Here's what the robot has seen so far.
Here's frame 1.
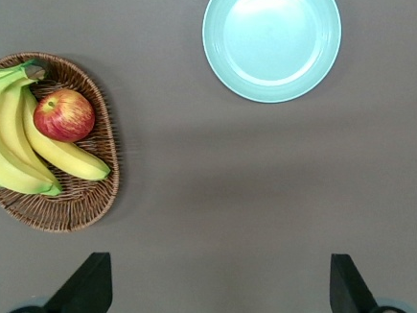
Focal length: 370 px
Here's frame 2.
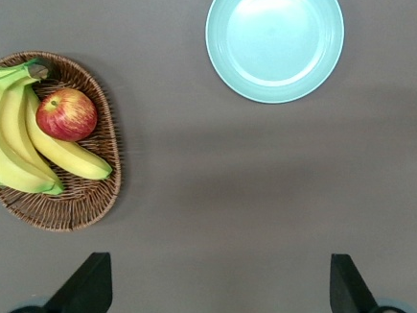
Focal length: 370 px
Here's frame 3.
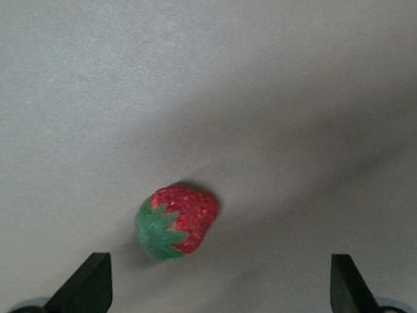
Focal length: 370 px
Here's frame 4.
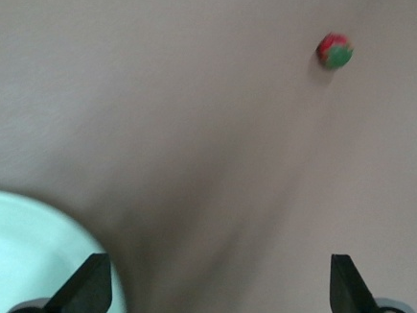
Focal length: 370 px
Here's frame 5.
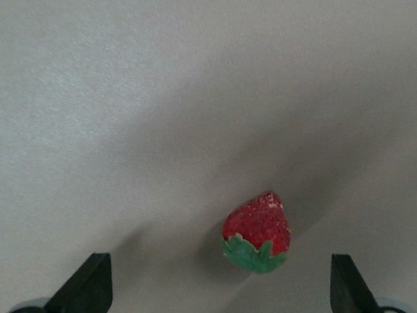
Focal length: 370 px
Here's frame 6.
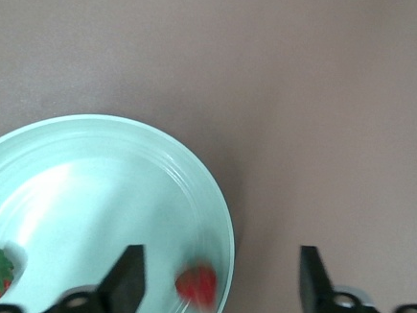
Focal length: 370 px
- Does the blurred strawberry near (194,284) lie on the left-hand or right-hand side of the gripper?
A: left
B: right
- A: left
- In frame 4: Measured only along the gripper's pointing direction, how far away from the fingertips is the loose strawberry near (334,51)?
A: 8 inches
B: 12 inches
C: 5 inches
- A: 8 inches
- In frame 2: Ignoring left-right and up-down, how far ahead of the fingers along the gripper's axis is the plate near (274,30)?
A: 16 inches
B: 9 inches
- A: 16 inches
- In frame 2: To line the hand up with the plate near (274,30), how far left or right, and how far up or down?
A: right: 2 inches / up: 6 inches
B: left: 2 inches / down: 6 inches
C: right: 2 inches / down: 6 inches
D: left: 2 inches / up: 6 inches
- A: right: 2 inches / up: 6 inches
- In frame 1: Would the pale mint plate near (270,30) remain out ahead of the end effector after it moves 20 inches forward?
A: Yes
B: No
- B: No
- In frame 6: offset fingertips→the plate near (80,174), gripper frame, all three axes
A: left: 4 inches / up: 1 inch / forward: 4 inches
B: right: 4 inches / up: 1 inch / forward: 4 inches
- A: left: 4 inches / up: 1 inch / forward: 4 inches
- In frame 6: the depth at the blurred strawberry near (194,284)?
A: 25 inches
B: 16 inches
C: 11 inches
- C: 11 inches
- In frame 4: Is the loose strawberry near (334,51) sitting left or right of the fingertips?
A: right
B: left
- A: right
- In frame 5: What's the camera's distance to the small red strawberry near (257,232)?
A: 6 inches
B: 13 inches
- A: 6 inches
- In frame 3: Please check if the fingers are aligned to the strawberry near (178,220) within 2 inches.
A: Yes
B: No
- A: Yes
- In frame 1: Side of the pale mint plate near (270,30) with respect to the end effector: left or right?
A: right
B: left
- A: right
